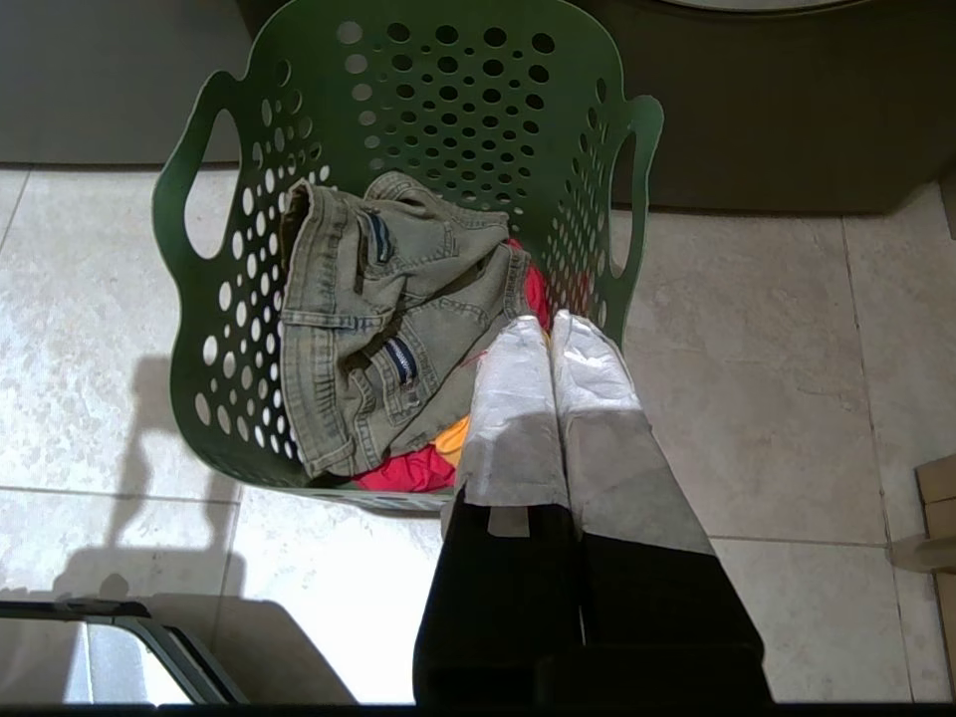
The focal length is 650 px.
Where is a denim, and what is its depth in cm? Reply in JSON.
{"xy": [405, 267], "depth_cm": 59.9}
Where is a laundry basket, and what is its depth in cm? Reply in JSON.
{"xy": [458, 91], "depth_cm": 57.8}
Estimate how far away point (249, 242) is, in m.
0.472
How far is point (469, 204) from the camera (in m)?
0.715
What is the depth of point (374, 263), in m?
0.585
